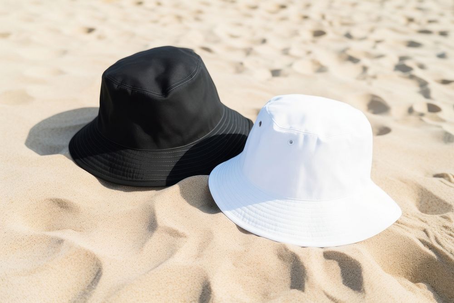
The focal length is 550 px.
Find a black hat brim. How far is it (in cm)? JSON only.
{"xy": [161, 159], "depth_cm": 98.3}
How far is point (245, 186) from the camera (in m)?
0.906
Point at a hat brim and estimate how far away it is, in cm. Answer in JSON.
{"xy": [299, 211], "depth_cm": 85.7}
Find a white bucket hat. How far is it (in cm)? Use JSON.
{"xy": [305, 176], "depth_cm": 85.3}
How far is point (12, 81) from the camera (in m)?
1.326
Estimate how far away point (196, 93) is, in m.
0.997
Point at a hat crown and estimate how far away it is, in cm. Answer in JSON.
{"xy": [308, 149], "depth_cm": 84.4}
